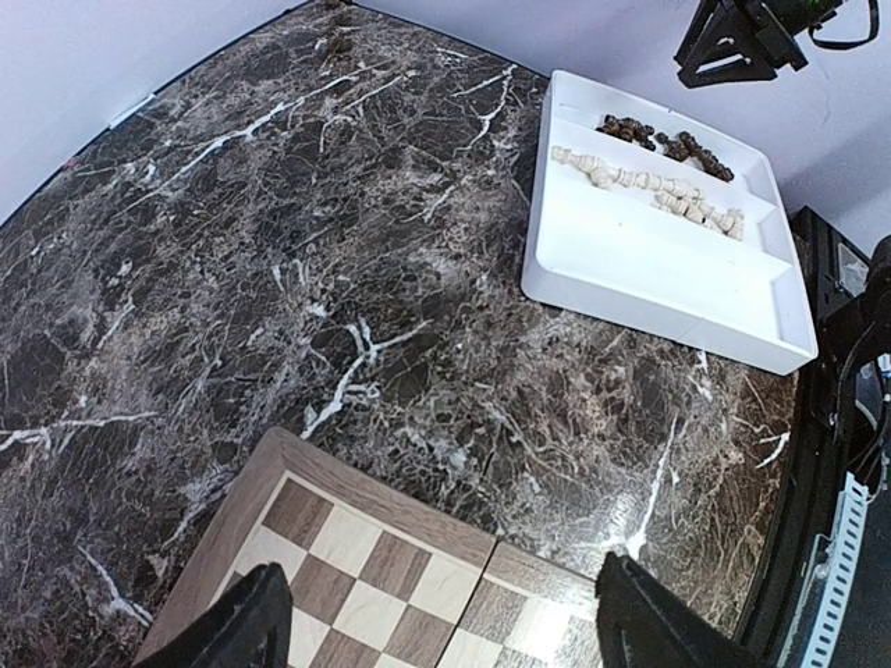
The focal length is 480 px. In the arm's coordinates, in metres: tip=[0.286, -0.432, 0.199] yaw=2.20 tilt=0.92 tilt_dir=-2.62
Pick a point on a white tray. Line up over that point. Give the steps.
White tray: pixel (614, 258)
Spot straight below the gripper: (399, 578)
Gap right in the image ≈ 0.168 m
Gap up in the image ≈ 0.231 m
Image right, in the arm's axes = (cos(yaw), sin(yaw)) = (cos(2.20), sin(2.20)) = (-0.589, 0.808)
Image up, in the arm's axes = (-sin(yaw), cos(yaw)) = (-0.808, -0.589)
Move = gap right × image right + gap up × image up = 0.168 × (-0.589, 0.808) + 0.231 × (-0.808, -0.589) = (-0.286, 0.000) m
Goal = tip + move = (0.286, -0.432) + (-0.286, 0.000) = (0.000, -0.432) m
Distance to move = √((-0.286)² + 0.000²) = 0.286 m
Lined up before moving (within 0.02 m)? 0.286 ≥ 0.02, so no
